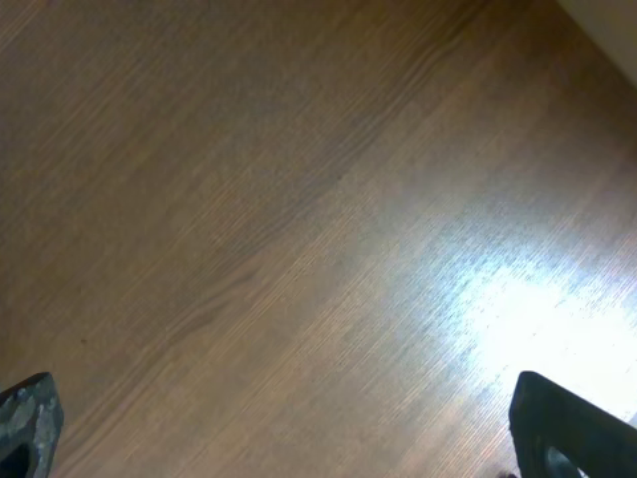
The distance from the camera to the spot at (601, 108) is 42.2 cm.
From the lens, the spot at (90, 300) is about 35.0 cm away.
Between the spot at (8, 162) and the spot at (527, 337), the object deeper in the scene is the spot at (527, 337).
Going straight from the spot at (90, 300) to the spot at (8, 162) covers 13.2 cm.
